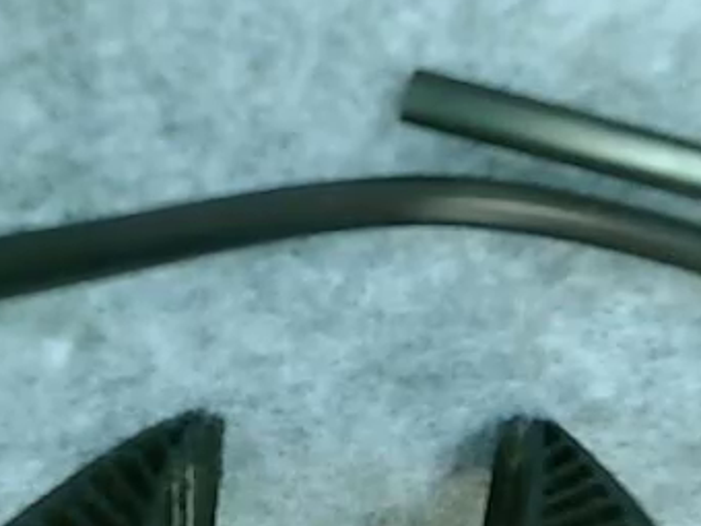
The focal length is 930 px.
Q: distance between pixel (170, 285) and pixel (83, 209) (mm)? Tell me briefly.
The vector from pixel (170, 285) to pixel (83, 209) has a length of 19 millimetres.
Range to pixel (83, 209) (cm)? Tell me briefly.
Relative to the camera, pixel (83, 209) sits at a depth of 14.9 centimetres.
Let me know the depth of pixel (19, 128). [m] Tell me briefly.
From where the picture was taken, pixel (19, 128) is about 0.142 metres away.
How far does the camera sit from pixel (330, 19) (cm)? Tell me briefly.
From where the picture was taken, pixel (330, 19) is about 14.0 centimetres away.
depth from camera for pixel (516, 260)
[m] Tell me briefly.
Relative to the camera, pixel (516, 260) sits at a depth of 0.159 metres.
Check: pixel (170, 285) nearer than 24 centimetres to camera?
Yes
